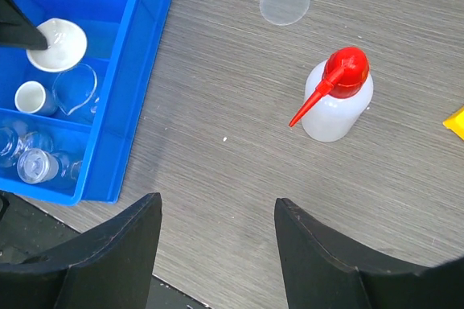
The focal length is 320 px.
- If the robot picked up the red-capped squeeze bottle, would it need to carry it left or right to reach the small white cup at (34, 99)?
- left
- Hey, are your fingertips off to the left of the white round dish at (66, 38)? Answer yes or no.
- no
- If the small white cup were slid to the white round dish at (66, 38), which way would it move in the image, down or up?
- up
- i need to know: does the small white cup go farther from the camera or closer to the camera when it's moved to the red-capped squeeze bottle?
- closer
